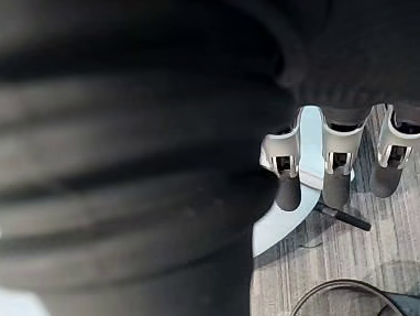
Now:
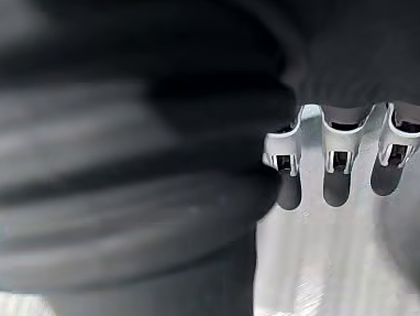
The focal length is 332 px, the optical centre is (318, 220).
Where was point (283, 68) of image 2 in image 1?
on the gripper
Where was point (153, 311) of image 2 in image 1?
on the gripper
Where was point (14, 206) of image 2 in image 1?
on the gripper
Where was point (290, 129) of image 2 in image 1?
on the gripper
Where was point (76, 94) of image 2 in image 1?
on the gripper
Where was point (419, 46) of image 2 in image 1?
on the gripper
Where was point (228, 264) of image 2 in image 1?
on the gripper
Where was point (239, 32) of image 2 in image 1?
on the gripper
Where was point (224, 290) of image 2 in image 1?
on the gripper
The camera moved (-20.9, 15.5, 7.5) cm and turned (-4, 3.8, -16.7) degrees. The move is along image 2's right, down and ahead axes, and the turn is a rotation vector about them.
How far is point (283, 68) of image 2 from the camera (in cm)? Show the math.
Match in image 1: it moves with the camera, so can't triangulate
Estimated depth ≈ 6.1 cm
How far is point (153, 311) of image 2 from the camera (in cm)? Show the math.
Match in image 1: it moves with the camera, so can't triangulate
Estimated depth ≈ 5.5 cm
